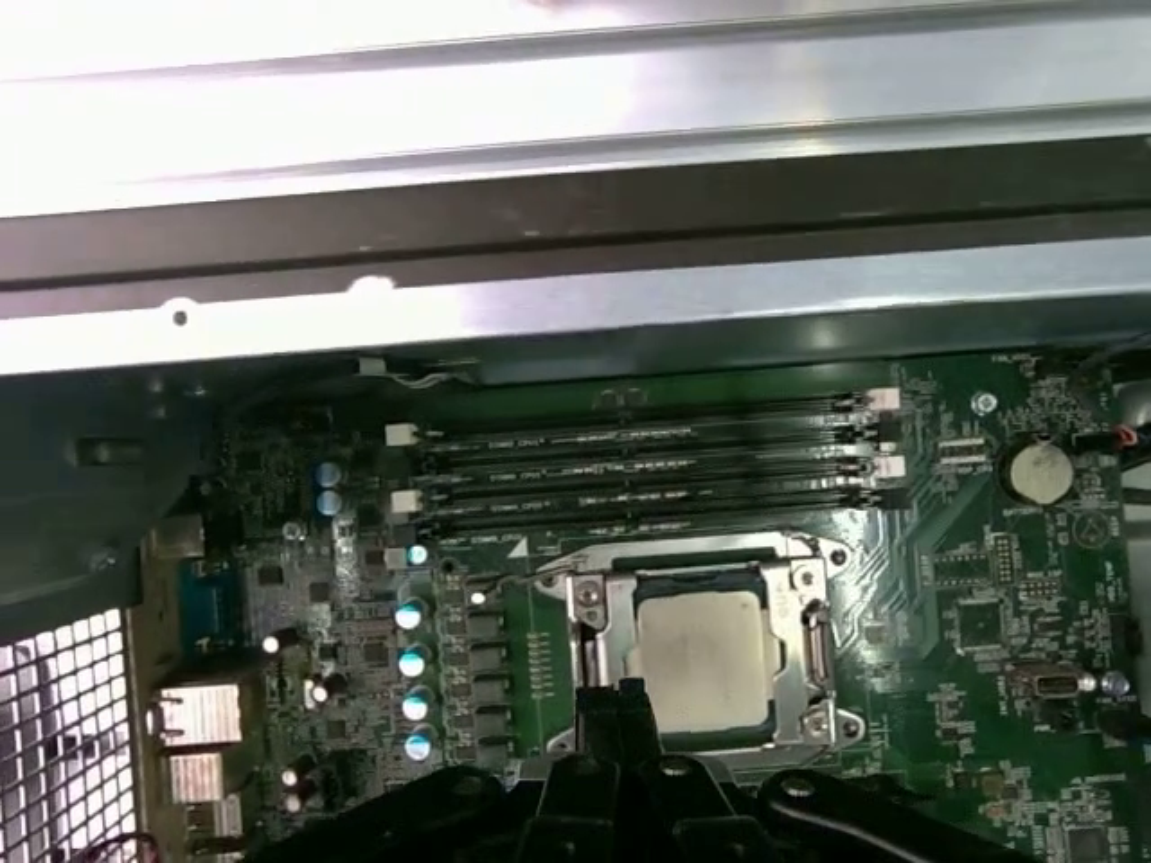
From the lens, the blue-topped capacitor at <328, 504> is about 22.4 cm away.
